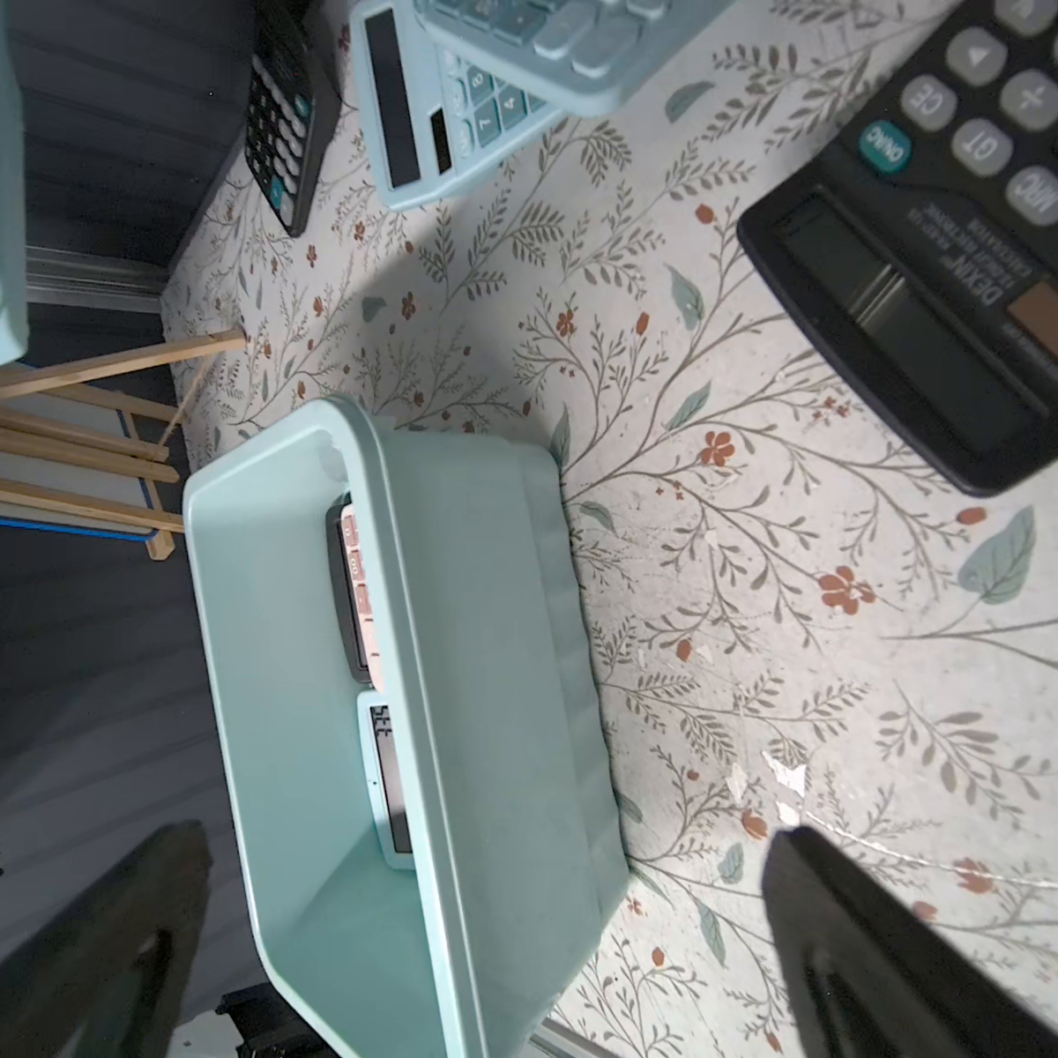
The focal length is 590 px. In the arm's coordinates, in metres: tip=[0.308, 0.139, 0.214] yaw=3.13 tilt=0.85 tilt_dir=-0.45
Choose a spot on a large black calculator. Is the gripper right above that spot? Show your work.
Large black calculator: at (1025, 229)
Going straight down, the gripper lands at: (867, 605)
Gap right in the picture ≈ 0.038 m
Gap up in the picture ≈ 0.119 m
Picture right, in the arm's axes = (cos(yaw), sin(yaw)) = (cos(3.13), sin(3.13)) = (-1.000, 0.012)
Picture up, in the arm's axes = (-sin(yaw), cos(yaw)) = (-0.012, -1.000)
Move = gap right · picture right + gap up · picture up = 0.038 · (-1.000, 0.012) + 0.119 · (-0.012, -1.000) = (-0.039, -0.119) m
Goal = tip + move = (0.308, 0.139) + (-0.039, -0.119) = (0.269, 0.020) m
Length of the move = √((-0.039)² + (-0.119)²) = 0.125 m
Lined up (within 0.02 m)? 0.125 ≥ 0.02, so no
